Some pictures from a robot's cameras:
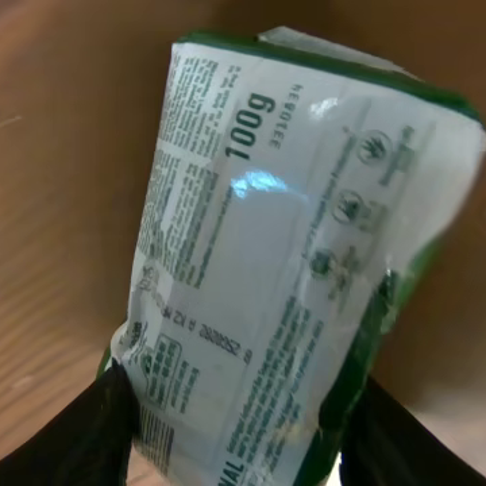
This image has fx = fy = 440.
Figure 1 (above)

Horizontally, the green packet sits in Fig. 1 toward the right.
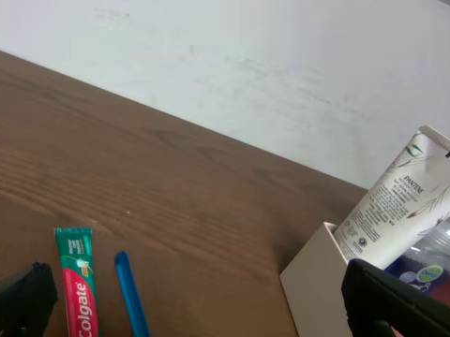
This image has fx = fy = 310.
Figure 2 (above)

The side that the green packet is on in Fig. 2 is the left.
